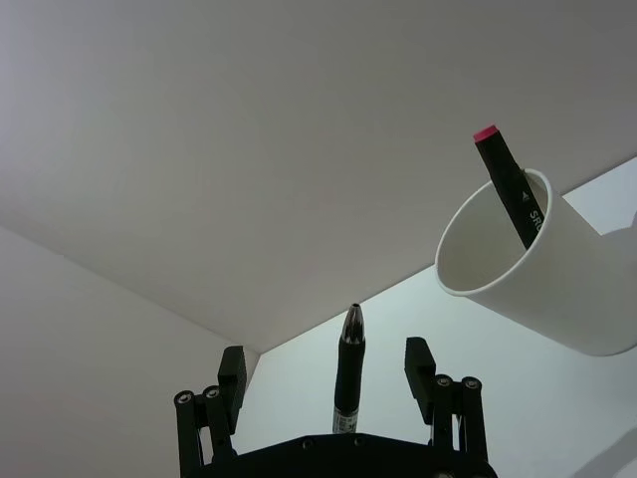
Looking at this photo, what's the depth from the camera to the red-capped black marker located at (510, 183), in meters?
I'd say 0.237 meters.

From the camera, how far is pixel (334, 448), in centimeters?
Approximately 11.0 centimeters.

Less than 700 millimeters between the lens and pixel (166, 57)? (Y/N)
Y.

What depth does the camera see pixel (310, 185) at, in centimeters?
Close to 44.6 centimeters.

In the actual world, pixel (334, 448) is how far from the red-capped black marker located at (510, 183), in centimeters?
roughly 19.4 centimeters

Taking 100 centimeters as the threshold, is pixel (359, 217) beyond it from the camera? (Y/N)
N.

